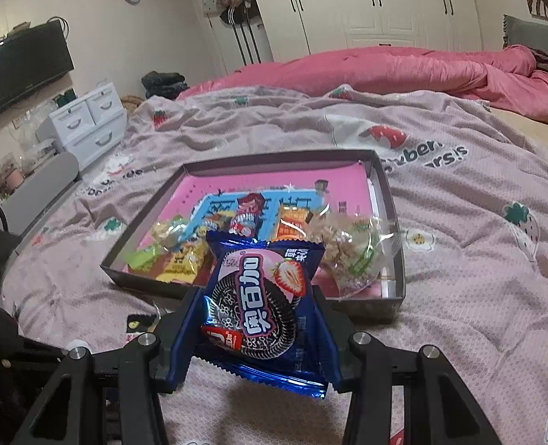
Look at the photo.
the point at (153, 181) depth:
401 millimeters
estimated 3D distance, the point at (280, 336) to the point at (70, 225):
502 millimeters
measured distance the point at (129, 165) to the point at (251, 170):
312 millimeters
